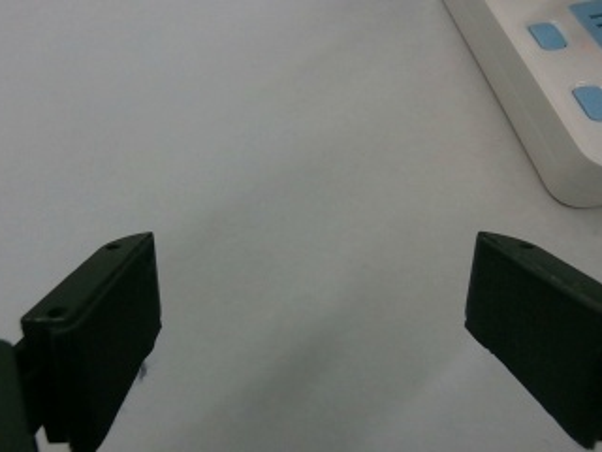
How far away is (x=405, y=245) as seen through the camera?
17.3 centimetres

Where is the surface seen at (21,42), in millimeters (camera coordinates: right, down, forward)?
(-190, -125, 267)

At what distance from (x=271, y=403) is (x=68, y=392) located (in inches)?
3.66

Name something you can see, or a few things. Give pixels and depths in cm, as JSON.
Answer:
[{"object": "strip", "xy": [582, 142], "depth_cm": 15.9}]

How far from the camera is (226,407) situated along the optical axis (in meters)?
0.14

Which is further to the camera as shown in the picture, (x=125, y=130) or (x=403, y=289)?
(x=125, y=130)

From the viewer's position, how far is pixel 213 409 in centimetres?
14.5

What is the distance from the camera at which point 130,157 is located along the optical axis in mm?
208

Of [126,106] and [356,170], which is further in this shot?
[126,106]

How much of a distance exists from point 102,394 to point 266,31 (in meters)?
0.24

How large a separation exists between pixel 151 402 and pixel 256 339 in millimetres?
44

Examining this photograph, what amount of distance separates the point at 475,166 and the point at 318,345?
0.358 feet

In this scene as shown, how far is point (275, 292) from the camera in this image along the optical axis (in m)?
0.17

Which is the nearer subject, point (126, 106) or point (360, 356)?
point (360, 356)

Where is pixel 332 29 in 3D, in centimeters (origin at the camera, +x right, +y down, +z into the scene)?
(1.9, -12.0, 24.9)

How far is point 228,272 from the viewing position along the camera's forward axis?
0.17 meters

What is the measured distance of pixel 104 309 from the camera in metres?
0.07

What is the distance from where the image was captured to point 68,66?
0.821 ft
